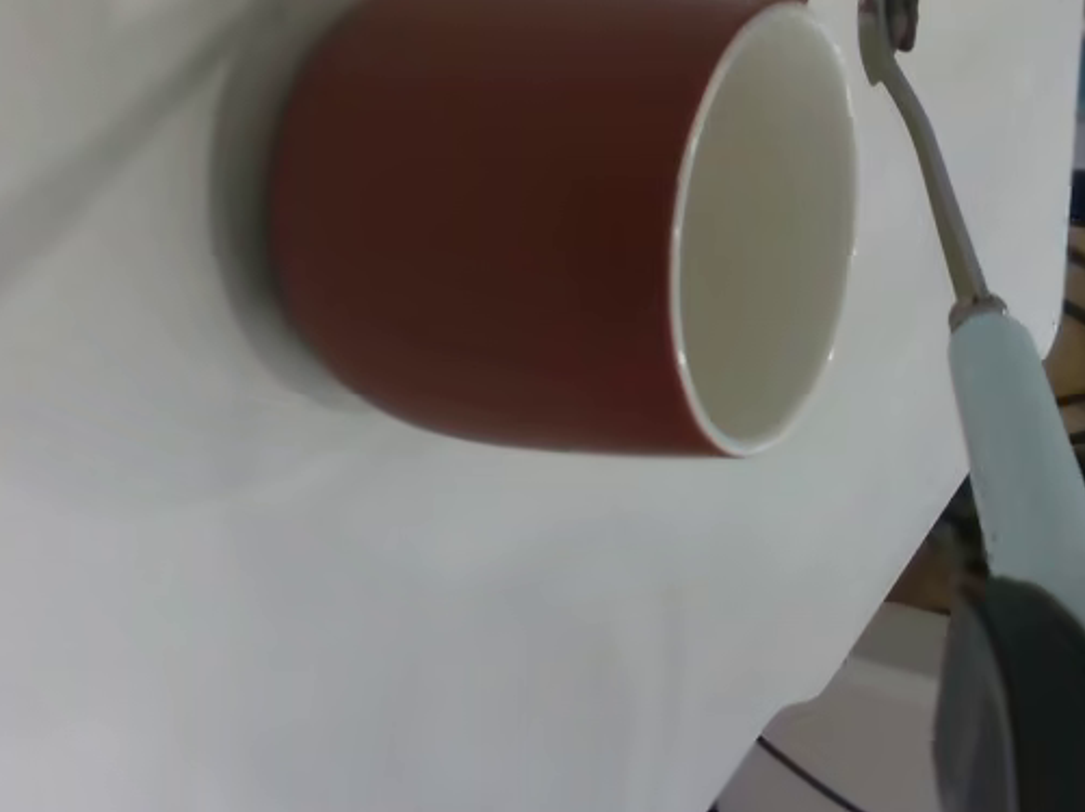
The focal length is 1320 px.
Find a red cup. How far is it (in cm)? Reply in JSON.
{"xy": [561, 198], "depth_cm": 21.4}
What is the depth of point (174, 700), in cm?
25.5
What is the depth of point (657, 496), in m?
0.419
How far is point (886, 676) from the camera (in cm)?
182.3
